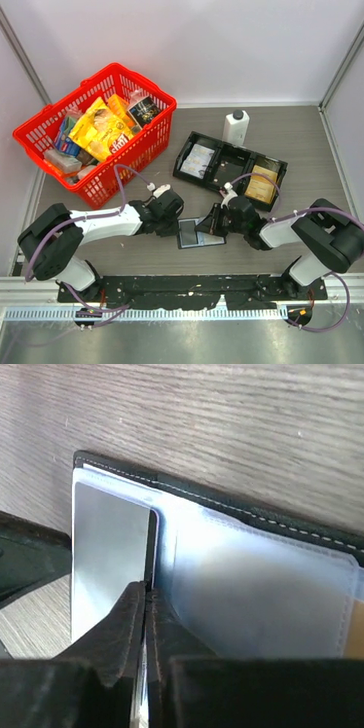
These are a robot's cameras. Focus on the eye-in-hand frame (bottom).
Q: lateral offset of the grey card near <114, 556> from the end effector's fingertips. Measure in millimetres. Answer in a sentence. Measured sideways from the fingers, the position of the grey card near <114, 556> is 12 millimetres to the left.
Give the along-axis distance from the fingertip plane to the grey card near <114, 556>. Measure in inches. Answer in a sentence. In the gripper's forward direction, the gap from the tips to the grey card near <114, 556> measures 0.8 inches.
